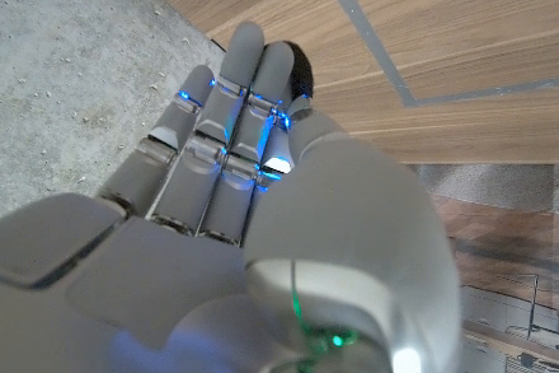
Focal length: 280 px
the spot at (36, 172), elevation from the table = 10.1 inches
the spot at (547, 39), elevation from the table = 0.0 inches
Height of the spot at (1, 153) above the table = 9.8 inches
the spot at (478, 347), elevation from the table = 12.5 inches
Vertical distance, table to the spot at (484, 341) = 12.0 inches
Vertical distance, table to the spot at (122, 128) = 7.0 inches
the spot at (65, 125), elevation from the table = 7.9 inches
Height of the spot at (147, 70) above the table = 3.8 inches
